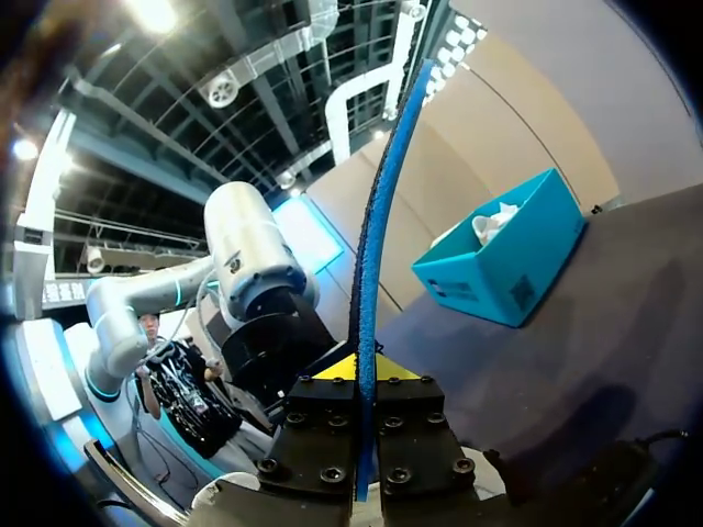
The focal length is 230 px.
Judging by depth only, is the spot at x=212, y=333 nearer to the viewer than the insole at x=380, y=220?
nope
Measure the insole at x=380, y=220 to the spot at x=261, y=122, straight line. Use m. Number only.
5.329
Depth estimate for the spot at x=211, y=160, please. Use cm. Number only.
374.3
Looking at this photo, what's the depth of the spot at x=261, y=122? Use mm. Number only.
3798
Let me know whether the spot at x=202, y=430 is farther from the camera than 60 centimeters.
yep
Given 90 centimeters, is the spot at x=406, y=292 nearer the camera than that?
nope
